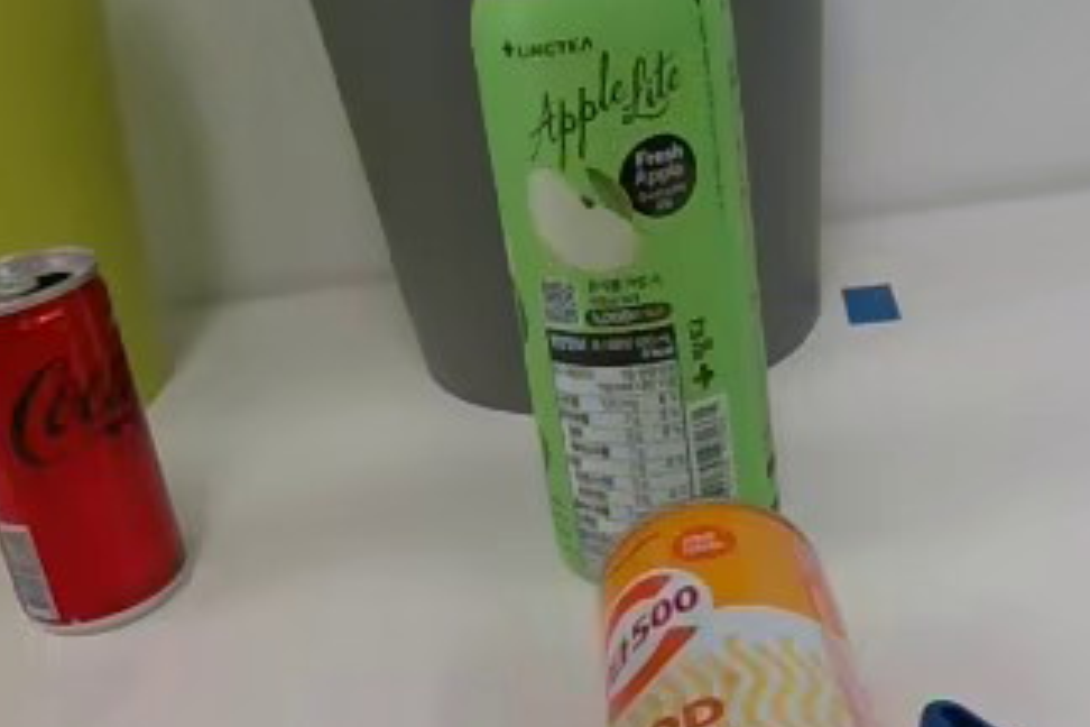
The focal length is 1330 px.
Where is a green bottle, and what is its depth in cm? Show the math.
Pixel: (603, 58)
Endpoints: (494, 184), (740, 145)
Span in pixels = sqrt((740 - 494)^2 + (184 - 145)^2) = 249 px
Real span: about 6.0 cm
Distance from the camera = focal length * real span / span in pixels = 1330 * 6.0 / 249 = 32.0 cm
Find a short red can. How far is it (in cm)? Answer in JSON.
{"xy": [38, 375], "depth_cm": 36.0}
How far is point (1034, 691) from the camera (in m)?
0.295
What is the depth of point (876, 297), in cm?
51.5
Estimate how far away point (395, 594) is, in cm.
38.2
